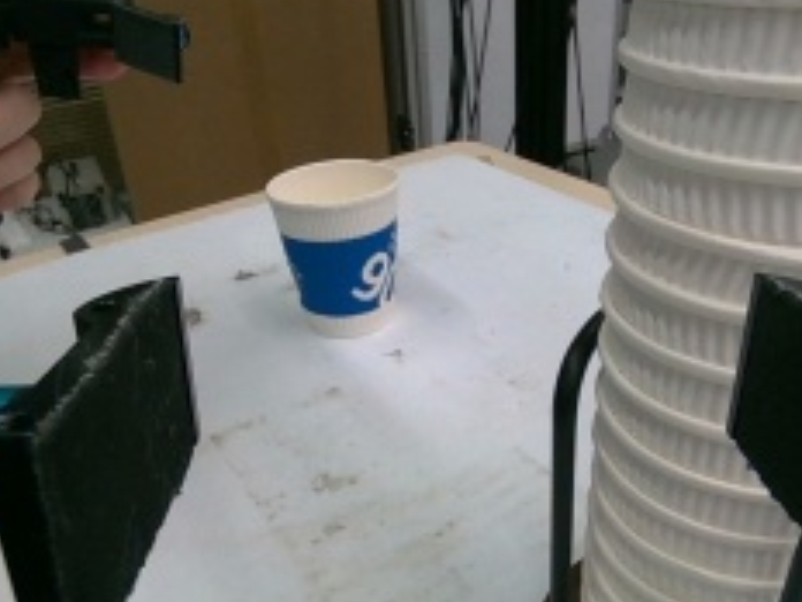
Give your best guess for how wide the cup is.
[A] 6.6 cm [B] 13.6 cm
[A]
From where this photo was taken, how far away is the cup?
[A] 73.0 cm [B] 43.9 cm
[B]
